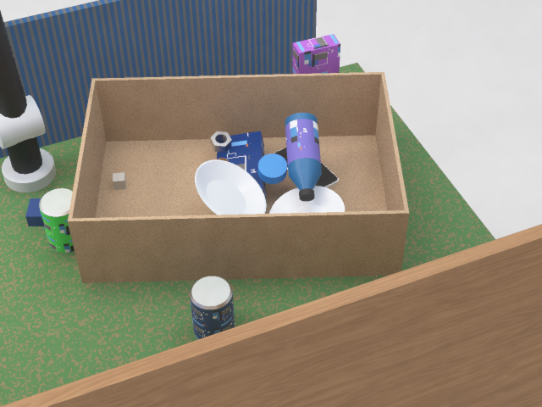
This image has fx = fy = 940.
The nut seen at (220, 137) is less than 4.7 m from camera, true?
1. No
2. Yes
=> 2
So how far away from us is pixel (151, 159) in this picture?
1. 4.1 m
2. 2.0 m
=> 2
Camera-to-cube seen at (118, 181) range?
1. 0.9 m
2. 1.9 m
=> 2
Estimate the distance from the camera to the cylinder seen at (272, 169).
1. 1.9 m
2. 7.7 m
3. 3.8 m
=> 1
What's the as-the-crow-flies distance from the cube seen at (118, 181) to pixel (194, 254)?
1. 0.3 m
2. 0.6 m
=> 1
